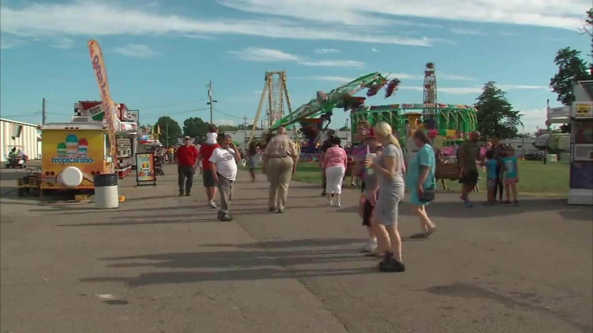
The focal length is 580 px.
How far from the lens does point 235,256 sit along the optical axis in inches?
301

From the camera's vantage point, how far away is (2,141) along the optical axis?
4781 cm

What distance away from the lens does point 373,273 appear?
263 inches

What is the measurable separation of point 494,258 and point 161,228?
565cm

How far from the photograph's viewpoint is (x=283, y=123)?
42625 mm

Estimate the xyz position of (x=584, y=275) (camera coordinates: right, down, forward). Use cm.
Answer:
(335, 127, 673)

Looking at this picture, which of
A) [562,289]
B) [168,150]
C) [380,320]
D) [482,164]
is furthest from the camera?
[168,150]

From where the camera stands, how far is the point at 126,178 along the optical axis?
25.8 metres

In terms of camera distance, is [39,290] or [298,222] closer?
[39,290]

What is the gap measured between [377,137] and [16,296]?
436 cm

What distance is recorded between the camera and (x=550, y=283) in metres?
6.37

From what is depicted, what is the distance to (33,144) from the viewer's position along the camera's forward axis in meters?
57.1

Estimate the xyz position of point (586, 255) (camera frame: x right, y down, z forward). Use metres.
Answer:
(3.87, 1.19, 7.73)

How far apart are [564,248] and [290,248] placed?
388cm

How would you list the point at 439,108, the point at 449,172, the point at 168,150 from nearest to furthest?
the point at 449,172 → the point at 439,108 → the point at 168,150

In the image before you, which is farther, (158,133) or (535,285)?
(158,133)

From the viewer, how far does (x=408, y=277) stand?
6504mm

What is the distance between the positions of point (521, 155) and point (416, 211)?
57445mm

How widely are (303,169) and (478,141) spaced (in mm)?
19961

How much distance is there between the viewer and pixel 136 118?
32.7 m

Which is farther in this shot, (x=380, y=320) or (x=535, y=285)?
(x=535, y=285)

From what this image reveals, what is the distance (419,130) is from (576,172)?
6.65m

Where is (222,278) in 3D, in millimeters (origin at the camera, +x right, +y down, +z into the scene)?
(-835, 1276, 6559)
